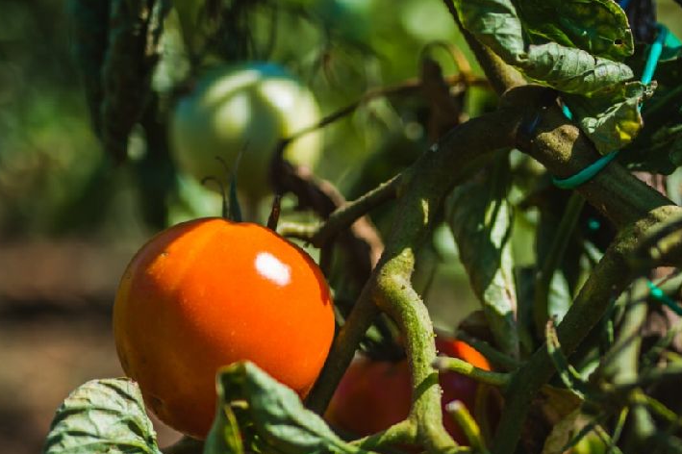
[request] what is distance of the teal plant tie at (645,80) to the camera
A) 0.33 m B) 0.23 m C) 0.47 m D) 0.16 m
[reply] C
[request] From this photo, how wide is the orange tomato at (217,315)?
A) 0.11 m B) 0.06 m C) 0.03 m
[reply] B
[request] Let me know the depth of the orange tomato at (217,315).
A) 0.80 m B) 0.45 m
[reply] B
